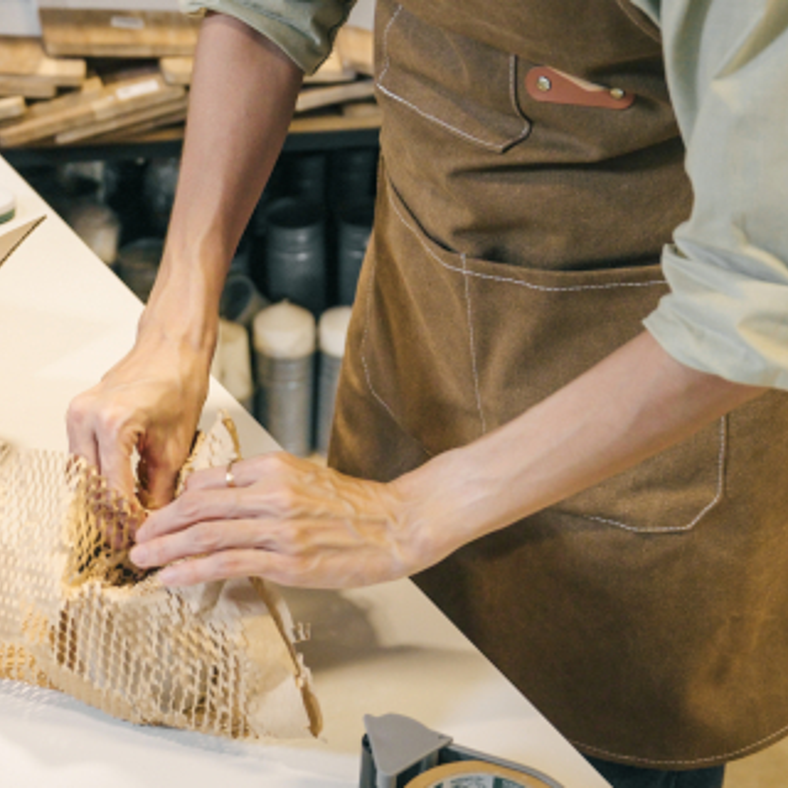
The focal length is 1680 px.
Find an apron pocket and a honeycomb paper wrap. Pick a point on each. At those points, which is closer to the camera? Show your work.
Apron pocket: at (552, 355), depth ~ 104.9 cm
Honeycomb paper wrap: at (97, 604), depth ~ 93.8 cm
Depths: 93.8 < 104.9
Closer: honeycomb paper wrap
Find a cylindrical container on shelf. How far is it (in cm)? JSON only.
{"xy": [286, 375], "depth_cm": 197.7}
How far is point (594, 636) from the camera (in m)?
1.107
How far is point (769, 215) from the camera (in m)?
0.846
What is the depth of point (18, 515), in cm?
98.2
